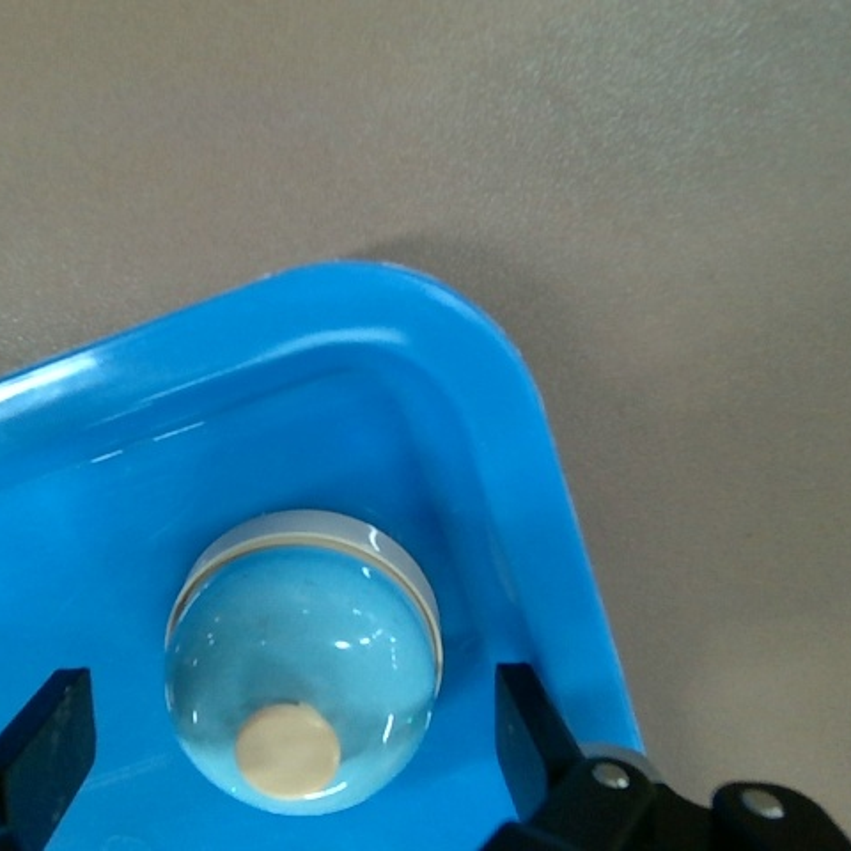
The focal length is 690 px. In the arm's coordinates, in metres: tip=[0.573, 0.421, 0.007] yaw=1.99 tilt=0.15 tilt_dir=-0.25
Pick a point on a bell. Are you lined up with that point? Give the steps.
Bell: at (302, 653)
Going straight down, the gripper lands at: (293, 678)
Error right in the image ≈ 0.006 m
Error up in the image ≈ 0.024 m
Image right, in the arm's axes = (cos(yaw), sin(yaw)) = (cos(1.99), sin(1.99)) = (-0.407, 0.913)
Image up, in the arm's axes = (-sin(yaw), cos(yaw)) = (-0.913, -0.407)
Move = error right × image right + error up × image up = 0.006 × (-0.407, 0.913) + 0.024 × (-0.913, -0.407) = (-0.024, -0.004) m
Target = tip + move = (0.573, 0.421) + (-0.024, -0.004) = (0.549, 0.417) m
Length of the move = √((-0.024)² + (-0.004)²) = 0.024 m
Lined up (within 0.02 m)? 0.024 ≥ 0.02, so no
